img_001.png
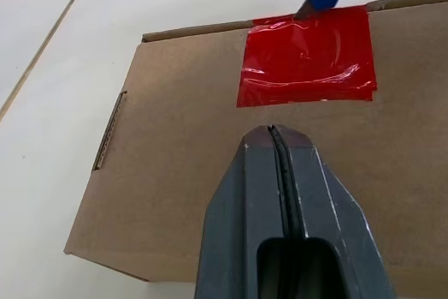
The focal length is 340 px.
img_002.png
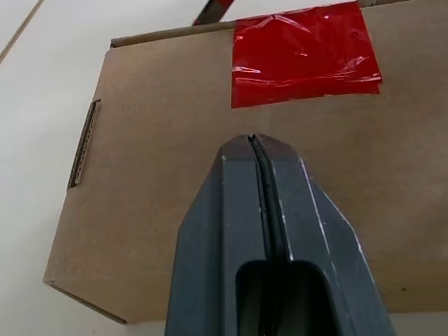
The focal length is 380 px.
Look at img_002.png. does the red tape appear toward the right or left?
right
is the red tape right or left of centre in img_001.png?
right
